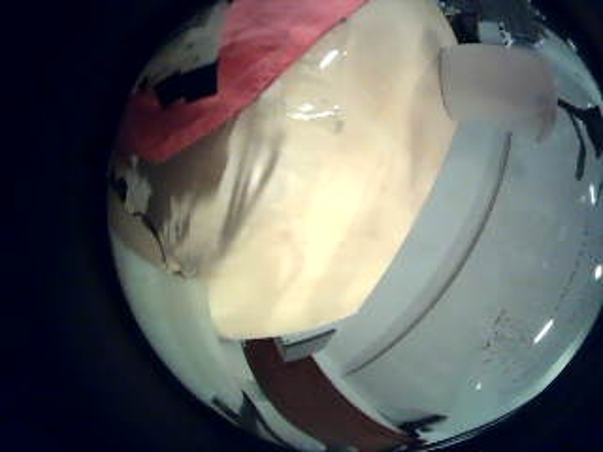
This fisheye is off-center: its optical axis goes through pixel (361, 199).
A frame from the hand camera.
Operator: Which is nearer to us in this shot, the spot at pixel (244, 226) or the spot at pixel (460, 117)?
[A] the spot at pixel (244, 226)
[B] the spot at pixel (460, 117)
Robot: [A] the spot at pixel (244, 226)
Operator: Which is nearer to us in this shot, the spot at pixel (293, 277) or the spot at pixel (336, 81)?
[A] the spot at pixel (336, 81)
[B] the spot at pixel (293, 277)
Robot: [A] the spot at pixel (336, 81)
Operator: Which is nearer to us in this shot, the spot at pixel (475, 200) or the spot at pixel (245, 285)?
[A] the spot at pixel (475, 200)
[B] the spot at pixel (245, 285)
Robot: [B] the spot at pixel (245, 285)
Operator: the depth at the spot at pixel (276, 236)?
[A] 6.3 centimetres
[B] 22.9 centimetres
[C] 12.0 centimetres
[D] 43.8 centimetres
Robot: [C] 12.0 centimetres
Operator: I'd like to know the distance between the spot at pixel (245, 285) and the spot at pixel (475, 200).
[A] 82.6 centimetres
[B] 151.3 centimetres
[C] 508.1 centimetres
[D] 277.3 centimetres
Robot: [A] 82.6 centimetres
Operator: Can you measure the spot at pixel (293, 277) to the spot at pixel (460, 117)?
[A] 39.8 centimetres
[B] 115.9 centimetres
[C] 67.9 centimetres
Robot: [A] 39.8 centimetres
Operator: How much is the distance from the spot at pixel (244, 226) to the spot at pixel (336, 81)?
[A] 4.5 centimetres
[B] 8.2 centimetres
[C] 14.8 centimetres
[D] 2.5 centimetres
Robot: [C] 14.8 centimetres
